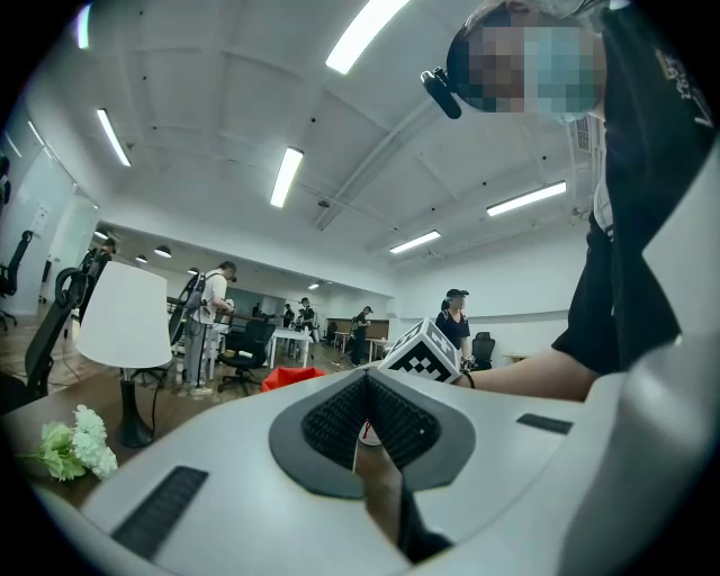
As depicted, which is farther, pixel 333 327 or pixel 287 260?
pixel 333 327

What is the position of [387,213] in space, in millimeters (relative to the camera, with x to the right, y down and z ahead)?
(559, -1565, 3474)

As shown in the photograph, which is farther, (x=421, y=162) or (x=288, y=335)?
(x=288, y=335)

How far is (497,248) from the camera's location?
318.2 centimetres

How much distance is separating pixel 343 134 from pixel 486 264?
12.474ft

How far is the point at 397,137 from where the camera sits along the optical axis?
1.894 m

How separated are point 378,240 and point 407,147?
2590 mm

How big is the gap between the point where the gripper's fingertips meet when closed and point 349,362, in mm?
4724

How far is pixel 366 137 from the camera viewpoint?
1.998 meters

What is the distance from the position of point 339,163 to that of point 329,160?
0.580ft

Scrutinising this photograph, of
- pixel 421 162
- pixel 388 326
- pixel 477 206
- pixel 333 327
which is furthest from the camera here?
pixel 333 327

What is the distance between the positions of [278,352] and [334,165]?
4.682 metres

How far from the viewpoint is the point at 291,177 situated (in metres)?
1.893

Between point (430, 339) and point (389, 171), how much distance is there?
9.975ft

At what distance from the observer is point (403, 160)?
88.11 inches

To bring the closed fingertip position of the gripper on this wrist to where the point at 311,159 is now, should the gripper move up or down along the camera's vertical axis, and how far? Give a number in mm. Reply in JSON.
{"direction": "up", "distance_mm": 2168}

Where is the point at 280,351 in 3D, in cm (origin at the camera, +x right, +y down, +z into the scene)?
(-232.1, 189.8, 442.8)

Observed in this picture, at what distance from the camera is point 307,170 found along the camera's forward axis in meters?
2.606

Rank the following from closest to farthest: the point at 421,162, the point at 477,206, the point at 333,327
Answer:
the point at 421,162, the point at 477,206, the point at 333,327

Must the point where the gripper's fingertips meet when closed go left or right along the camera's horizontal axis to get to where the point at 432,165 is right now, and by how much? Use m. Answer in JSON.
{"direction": "right", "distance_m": 1.088}

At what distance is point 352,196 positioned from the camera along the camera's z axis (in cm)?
294.0

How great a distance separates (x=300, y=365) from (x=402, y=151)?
4.509m

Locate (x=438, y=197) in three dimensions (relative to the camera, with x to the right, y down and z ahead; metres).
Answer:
(1.439, -1.662, 2.829)

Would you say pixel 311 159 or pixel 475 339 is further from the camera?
pixel 475 339

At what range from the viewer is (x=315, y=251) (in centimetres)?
397.8

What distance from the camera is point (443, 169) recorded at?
7.298ft

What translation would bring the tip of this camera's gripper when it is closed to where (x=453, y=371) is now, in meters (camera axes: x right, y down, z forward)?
(0.090, 0.038, 0.046)
